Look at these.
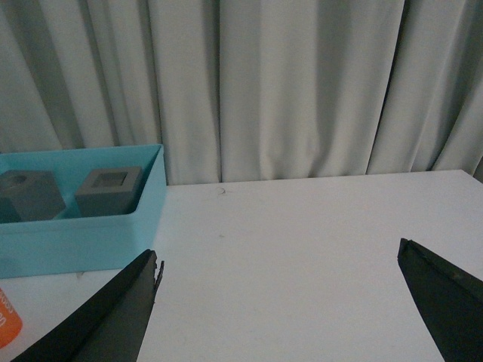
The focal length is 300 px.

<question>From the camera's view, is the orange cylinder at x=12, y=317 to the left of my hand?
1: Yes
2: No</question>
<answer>1: Yes</answer>
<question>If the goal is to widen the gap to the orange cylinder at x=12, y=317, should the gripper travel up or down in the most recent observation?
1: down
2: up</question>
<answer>2: up</answer>
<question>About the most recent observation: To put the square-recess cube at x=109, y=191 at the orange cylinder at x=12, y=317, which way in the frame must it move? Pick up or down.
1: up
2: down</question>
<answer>2: down</answer>
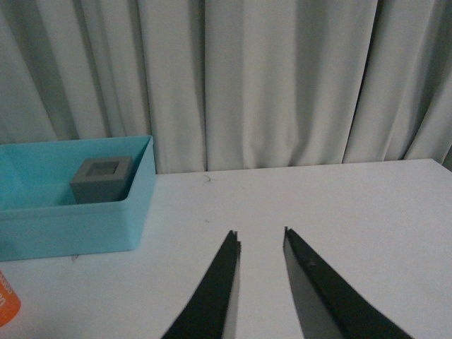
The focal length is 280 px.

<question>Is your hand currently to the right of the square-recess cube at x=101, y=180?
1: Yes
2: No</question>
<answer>1: Yes</answer>
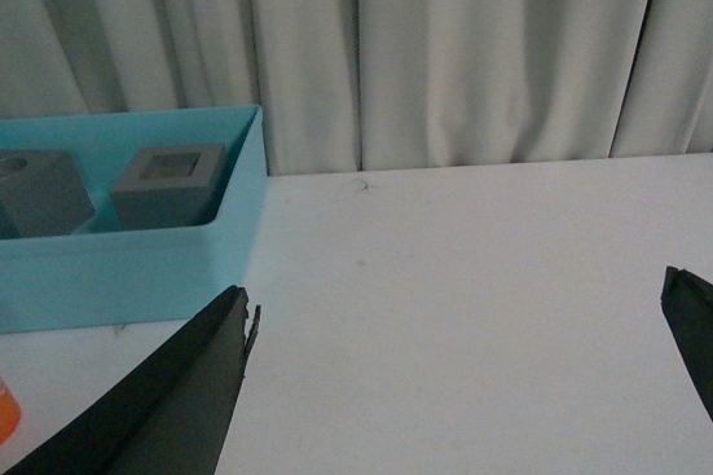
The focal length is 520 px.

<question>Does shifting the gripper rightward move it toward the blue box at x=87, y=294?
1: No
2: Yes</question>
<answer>1: No</answer>
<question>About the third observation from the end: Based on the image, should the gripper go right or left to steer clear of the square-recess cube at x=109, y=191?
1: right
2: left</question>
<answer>1: right</answer>
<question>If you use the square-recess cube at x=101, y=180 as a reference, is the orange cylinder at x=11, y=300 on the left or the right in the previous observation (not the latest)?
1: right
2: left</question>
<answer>2: left</answer>
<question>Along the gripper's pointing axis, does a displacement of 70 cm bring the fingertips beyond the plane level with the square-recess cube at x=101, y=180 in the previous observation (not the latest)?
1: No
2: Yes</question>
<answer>2: Yes</answer>
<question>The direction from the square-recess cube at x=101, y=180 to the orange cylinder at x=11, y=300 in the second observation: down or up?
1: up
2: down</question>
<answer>2: down</answer>
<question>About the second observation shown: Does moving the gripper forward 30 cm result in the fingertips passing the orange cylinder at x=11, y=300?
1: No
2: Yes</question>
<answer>2: Yes</answer>
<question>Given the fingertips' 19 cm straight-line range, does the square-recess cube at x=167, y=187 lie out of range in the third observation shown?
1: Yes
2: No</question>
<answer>1: Yes</answer>
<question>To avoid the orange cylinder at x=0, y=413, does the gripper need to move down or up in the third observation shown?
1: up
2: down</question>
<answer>1: up</answer>
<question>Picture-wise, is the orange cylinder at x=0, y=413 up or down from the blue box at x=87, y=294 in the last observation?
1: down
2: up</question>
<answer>1: down</answer>
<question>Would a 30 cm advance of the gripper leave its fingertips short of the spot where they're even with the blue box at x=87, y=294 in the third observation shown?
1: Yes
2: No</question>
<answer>2: No</answer>
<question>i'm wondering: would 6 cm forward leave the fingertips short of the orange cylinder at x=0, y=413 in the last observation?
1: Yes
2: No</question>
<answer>1: Yes</answer>
